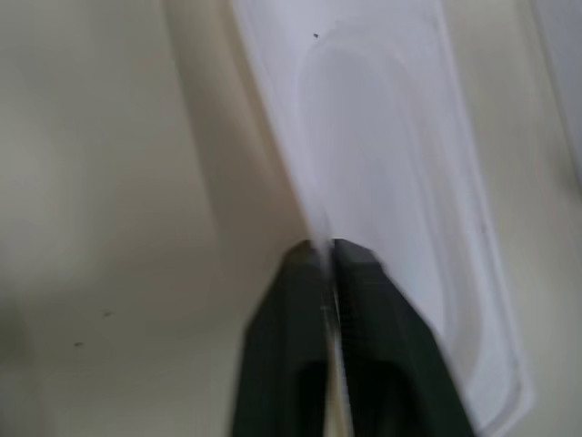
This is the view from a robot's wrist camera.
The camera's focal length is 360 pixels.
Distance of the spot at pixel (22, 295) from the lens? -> 7.1 cm from the camera.
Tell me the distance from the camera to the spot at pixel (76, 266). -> It's 7.7 cm away.
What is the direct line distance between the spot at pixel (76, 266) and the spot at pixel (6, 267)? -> approx 1.2 cm
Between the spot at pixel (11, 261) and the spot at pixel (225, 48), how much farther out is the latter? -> Just about 2.9 cm.
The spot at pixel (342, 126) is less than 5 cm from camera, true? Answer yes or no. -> No
